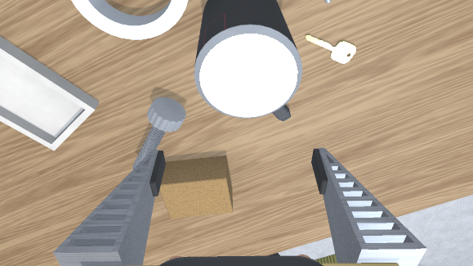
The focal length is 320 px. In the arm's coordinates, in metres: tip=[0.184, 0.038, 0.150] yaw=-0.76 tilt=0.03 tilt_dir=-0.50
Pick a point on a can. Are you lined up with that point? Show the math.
Can: at (246, 52)
Going straight down, the gripper lands at: (234, 69)
Error right in the image ≈ 0.008 m
Error up in the image ≈ 0.012 m
Image right, in the arm's axes = (cos(yaw), sin(yaw)) = (cos(-0.76), sin(-0.76)) = (0.725, -0.689)
Image up, in the arm's axes = (-sin(yaw), cos(yaw)) = (0.689, 0.725)
Move = error right * image right + error up * image up = 0.008 * (0.725, -0.689) + 0.012 * (0.689, 0.725) = (0.014, 0.003) m
Target = tip + move = (0.184, 0.038) + (0.014, 0.003) = (0.198, 0.041) m
Length of the move = sqrt(0.014^2 + 0.003^2) = 0.014 m
Lined up (within 0.02 m)? 0.014 < 0.02, so yes
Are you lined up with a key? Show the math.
Key: at (336, 50)
Going straight down, the gripper lands at: (234, 69)
Error right in the image ≈ 0.106 m
Error up in the image ≈ -0.042 m (measured in the arm's xy plane; from this camera angle, the point appears above the landing spot)
Image right, in the arm's axes = (cos(yaw), sin(yaw)) = (cos(-0.76), sin(-0.76)) = (0.725, -0.689)
Image up, in the arm's axes = (-sin(yaw), cos(yaw)) = (0.689, 0.725)
Move = error right * image right + error up * image up = 0.106 * (0.725, -0.689) + (-0.042) * (0.689, 0.725) = (0.048, -0.103) m
Target = tip + move = (0.184, 0.038) + (0.048, -0.103) = (0.232, -0.065) m
Length of the move = sqrt(0.048^2 + (-0.103)^2) = 0.114 m
Lined up (within 0.02 m)? 0.114 >= 0.02, so no
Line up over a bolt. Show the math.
Bolt: at (163, 119)
Going straight down, the gripper lands at: (234, 69)
Error right in the image ≈ -0.070 m
Error up in the image ≈ -0.099 m
Image right, in the arm's axes = (cos(yaw), sin(yaw)) = (cos(-0.76), sin(-0.76)) = (0.725, -0.689)
Image up, in the arm's axes = (-sin(yaw), cos(yaw)) = (0.689, 0.725)
Move = error right * image right + error up * image up = -0.070 * (0.725, -0.689) + (-0.099) * (0.689, 0.725) = (-0.119, -0.024) m
Target = tip + move = (0.184, 0.038) + (-0.119, -0.024) = (0.065, 0.014) m
Length of the move = sqrt((-0.119)^2 + (-0.024)^2) = 0.121 m
Lined up before moving (within 0.02 m)? 0.121 >= 0.02, so no
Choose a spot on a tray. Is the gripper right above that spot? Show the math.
Tray: at (27, 93)
Going straight down, the gripper lands at: (234, 69)
Error right in the image ≈ -0.220 m
Error up in the image ≈ -0.086 m
Image right, in the arm's axes = (cos(yaw), sin(yaw)) = (cos(-0.76), sin(-0.76)) = (0.725, -0.689)
Image up, in the arm's axes = (-sin(yaw), cos(yaw)) = (0.689, 0.725)
Move = error right * image right + error up * image up = -0.220 * (0.725, -0.689) + (-0.086) * (0.689, 0.725) = (-0.219, 0.089) m
Target = tip + move = (0.184, 0.038) + (-0.219, 0.089) = (-0.035, 0.127) m
Length of the move = sqrt((-0.219)^2 + 0.089^2) = 0.236 m
Lined up (within 0.02 m)? 0.236 >= 0.02, so no
